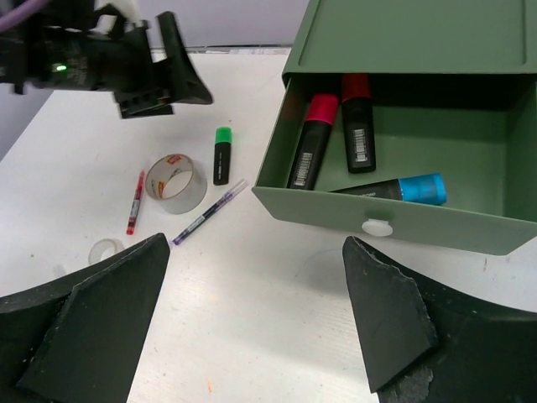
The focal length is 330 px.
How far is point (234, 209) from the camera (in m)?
0.49
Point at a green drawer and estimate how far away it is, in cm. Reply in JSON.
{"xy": [454, 91], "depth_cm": 30.0}
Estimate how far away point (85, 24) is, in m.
0.29
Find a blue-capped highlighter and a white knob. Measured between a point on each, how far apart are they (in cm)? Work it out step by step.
Blue-capped highlighter: pixel (425, 189), depth ≈ 25.5 cm
White knob: pixel (373, 227), depth ≈ 23.4 cm
Difference across the image ≈ 5.5 cm
Depth difference = 25.5 - 23.4 = 2.1 cm
Total distance = √(difference across the image² + depth difference²) = √(5.5² + 2.1²) = 5.9 cm
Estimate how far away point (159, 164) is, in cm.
52.0
